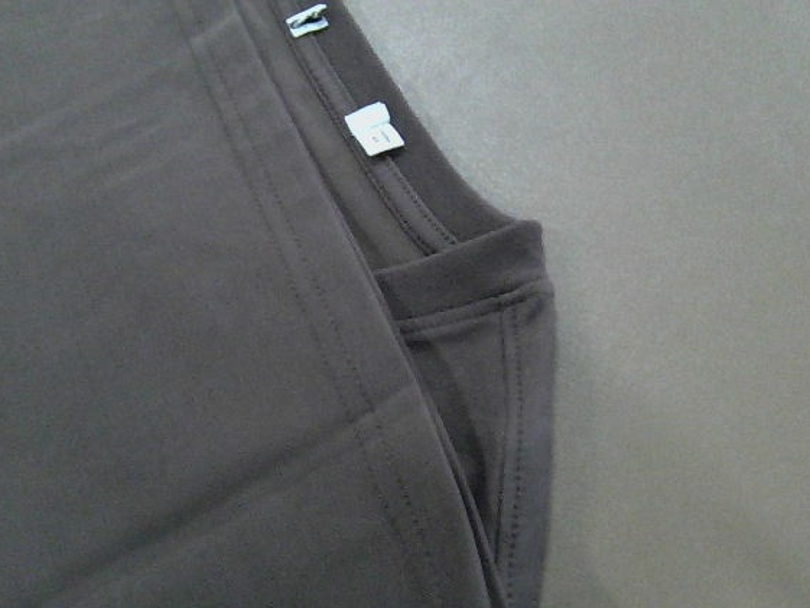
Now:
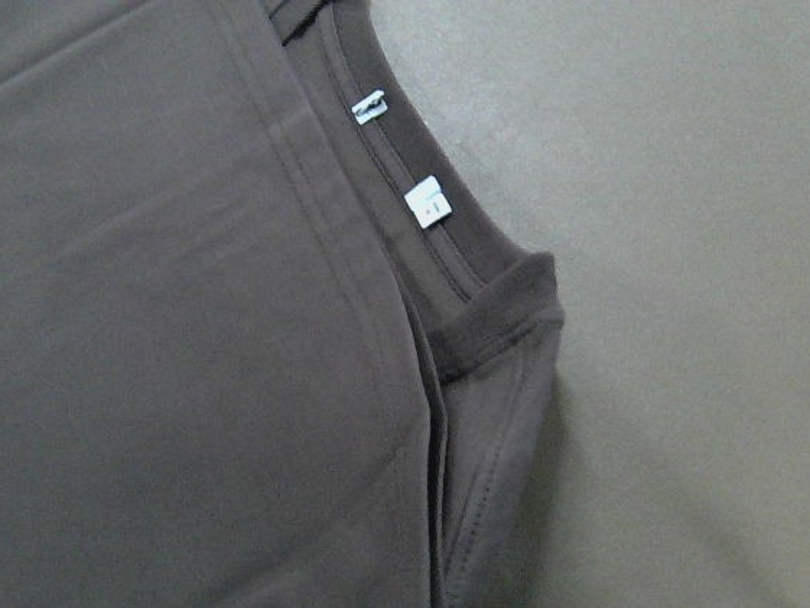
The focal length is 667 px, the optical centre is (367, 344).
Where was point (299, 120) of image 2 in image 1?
[225, 30]
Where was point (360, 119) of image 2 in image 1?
[294, 31]
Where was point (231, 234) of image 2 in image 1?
[139, 154]
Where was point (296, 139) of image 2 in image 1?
[221, 51]
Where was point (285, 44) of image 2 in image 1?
out of view
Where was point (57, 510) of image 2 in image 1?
out of view
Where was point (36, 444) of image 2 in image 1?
out of view
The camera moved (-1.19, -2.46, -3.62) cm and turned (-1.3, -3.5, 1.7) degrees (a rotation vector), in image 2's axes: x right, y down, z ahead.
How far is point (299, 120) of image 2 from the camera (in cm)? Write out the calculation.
Match in image 1: (225, 30)
Lens distortion: small
Without the rotation = (225, 30) rotated by (1.3, 3.5, -1.7) degrees = (256, 19)
Parallax in y = 19 − 120 = -101 px
Pixels from centre = 19 − 344 = -325 px
Depth = (focal length × move down − pixels from centre × move ahead) ÷ parallax = (667 × (-2.46) − (-325) × (-3.62)) ÷ (-101) = (-1640.82 − 1176.5) ÷ (-101) = -2817.32 ÷ (-101) = 27.9 cm
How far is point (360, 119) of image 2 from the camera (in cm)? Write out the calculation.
Match in image 1: (294, 31)
Lens distortion: small
Without the rotation = (294, 31) rotated by (1.3, 3.5, -1.7) degrees = (325, 16)
Parallax in y = 16 − 119 = -103 px
Pixels from centre = 16 − 344 = -328 px
Depth = (focal length × move down − pixels from centre × move ahead) ÷ parallax = (667 × (-2.46) − (-328) × (-3.62)) ÷ (-103) = (-1640.82 − 1187.36) ÷ (-103) = -2828.18 ÷ (-103) = 27.5 cm
